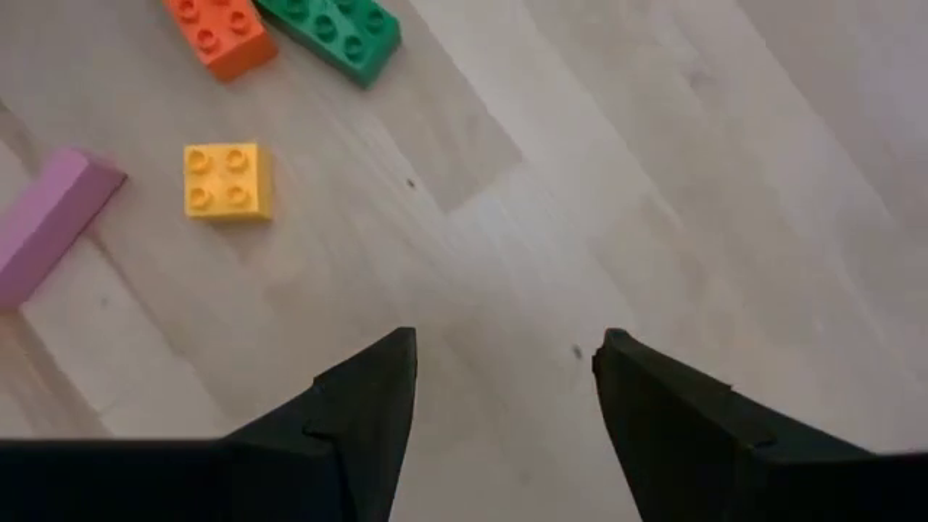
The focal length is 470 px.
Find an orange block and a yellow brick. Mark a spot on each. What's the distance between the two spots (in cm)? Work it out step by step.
Orange block: at (226, 35), depth ≈ 20.9 cm
Yellow brick: at (226, 167), depth ≈ 20.6 cm
Gap across the image ≈ 6.0 cm
Depth gap = 20.9 - 20.6 = 0.3 cm
Straight-line distance = √(gap across the image² + depth gap²) = √(6.0² + 0.3²) = 6.0 cm
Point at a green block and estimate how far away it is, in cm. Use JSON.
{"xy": [345, 29], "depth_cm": 21.1}
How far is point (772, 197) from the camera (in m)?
0.239
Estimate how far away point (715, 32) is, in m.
0.242
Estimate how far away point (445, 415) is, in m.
0.225
